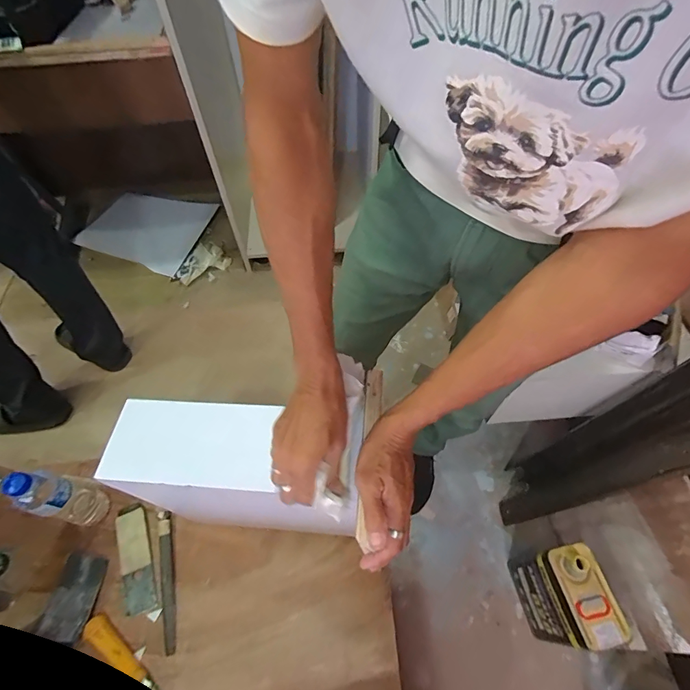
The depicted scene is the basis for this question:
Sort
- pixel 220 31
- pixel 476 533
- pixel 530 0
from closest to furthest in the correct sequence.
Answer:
pixel 530 0 < pixel 476 533 < pixel 220 31

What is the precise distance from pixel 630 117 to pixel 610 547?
1.06m

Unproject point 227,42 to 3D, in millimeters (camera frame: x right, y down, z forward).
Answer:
(-444, -1140, 1472)

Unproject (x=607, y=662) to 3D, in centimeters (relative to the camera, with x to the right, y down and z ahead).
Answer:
(66.1, 80.1, 98.2)

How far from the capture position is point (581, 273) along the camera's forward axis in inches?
10.43

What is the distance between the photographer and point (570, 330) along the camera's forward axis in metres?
0.28

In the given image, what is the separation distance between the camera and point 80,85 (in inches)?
43.91

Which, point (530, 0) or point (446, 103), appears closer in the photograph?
point (530, 0)

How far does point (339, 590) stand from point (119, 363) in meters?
1.06

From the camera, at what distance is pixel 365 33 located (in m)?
0.20

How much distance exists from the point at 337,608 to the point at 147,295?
1.29 metres

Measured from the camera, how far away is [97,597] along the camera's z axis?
25.75 inches

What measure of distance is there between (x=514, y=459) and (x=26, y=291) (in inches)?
73.75

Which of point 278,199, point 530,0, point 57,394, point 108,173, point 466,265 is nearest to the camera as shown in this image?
point 530,0

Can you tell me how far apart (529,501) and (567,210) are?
2.967 ft

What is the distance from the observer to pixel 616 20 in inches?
5.34

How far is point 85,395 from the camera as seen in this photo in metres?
1.25

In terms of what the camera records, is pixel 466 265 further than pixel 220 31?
No

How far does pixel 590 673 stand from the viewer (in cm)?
94.5

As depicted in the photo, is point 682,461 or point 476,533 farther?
point 476,533

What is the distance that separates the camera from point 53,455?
1145 mm

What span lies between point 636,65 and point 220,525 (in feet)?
2.68

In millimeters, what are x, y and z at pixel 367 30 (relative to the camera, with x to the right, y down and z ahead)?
(12, -164, 204)
